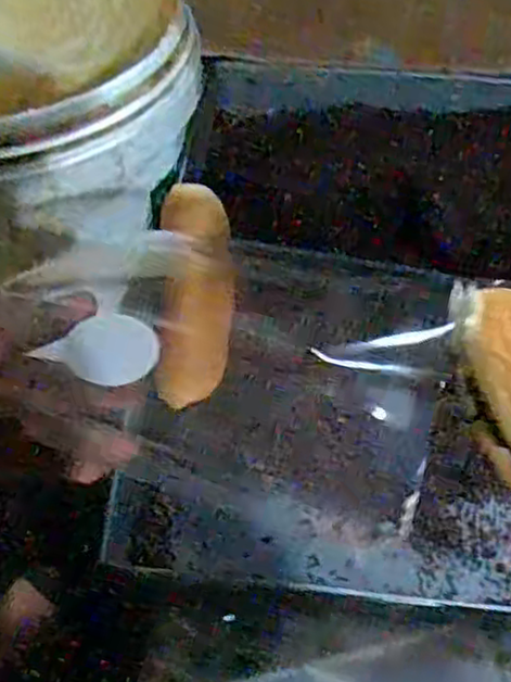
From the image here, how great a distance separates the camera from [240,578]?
1.690ft

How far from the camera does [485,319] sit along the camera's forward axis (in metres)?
0.231

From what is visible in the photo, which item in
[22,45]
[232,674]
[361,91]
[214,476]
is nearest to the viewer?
[232,674]

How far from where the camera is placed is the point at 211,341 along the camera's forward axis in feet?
1.860

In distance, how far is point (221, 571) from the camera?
1.689 ft

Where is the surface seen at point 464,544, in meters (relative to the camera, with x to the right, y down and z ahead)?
(0.150, 0.145, 0.530)

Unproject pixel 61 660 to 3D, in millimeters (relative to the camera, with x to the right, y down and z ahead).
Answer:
(-119, 195, 456)

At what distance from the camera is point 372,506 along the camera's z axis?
21.77 inches

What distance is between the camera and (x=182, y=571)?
507mm

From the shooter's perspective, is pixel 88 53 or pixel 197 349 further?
pixel 88 53

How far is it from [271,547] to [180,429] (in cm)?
10.6

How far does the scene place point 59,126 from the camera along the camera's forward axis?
0.530 metres

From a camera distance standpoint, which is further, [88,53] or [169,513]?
[88,53]

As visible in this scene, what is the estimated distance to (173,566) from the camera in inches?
19.94

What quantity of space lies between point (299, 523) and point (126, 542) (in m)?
0.125

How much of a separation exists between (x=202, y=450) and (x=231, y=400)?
4.5cm

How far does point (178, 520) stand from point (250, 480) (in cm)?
6.1

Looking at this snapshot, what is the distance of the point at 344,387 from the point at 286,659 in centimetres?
20.6

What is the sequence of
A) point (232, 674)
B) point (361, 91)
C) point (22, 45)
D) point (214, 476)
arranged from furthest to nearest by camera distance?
point (22, 45) > point (361, 91) > point (214, 476) > point (232, 674)

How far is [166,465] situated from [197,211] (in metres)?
0.177

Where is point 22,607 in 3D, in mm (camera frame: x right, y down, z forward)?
(-139, 158, 448)

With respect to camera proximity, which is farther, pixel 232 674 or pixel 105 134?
pixel 105 134

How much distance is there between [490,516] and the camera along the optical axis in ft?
1.755
